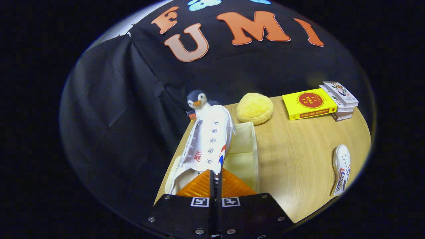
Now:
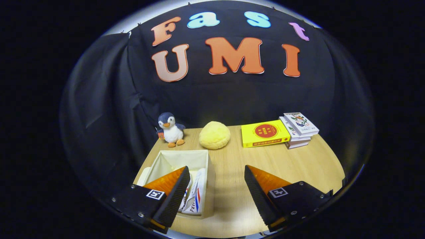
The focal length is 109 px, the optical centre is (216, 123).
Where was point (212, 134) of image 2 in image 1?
[253, 106]
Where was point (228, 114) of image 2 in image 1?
[262, 86]
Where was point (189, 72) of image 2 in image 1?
[211, 47]
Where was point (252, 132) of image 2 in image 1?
[297, 102]
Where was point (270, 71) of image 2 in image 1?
[295, 40]
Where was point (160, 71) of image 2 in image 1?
[178, 53]
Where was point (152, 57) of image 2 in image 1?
[165, 43]
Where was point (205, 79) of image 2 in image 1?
[229, 52]
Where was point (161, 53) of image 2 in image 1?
[173, 37]
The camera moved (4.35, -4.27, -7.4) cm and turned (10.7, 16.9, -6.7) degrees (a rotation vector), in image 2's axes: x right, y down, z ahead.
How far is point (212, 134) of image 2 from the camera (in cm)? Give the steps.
Same point in image 1: (253, 106)
Lens distortion: small
With the camera's turn undone = (253, 106) rotated by (-10.7, -16.9, 6.7) degrees = (220, 129)
Parallax in x = 220 − 212 = 8 px, too small to triangulate
Depth by eye ≈ 52.7 cm
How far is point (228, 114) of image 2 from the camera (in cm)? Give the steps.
Same point in image 1: (262, 86)
Lens distortion: too large to triangulate
Depth by eye ≈ 78.9 cm
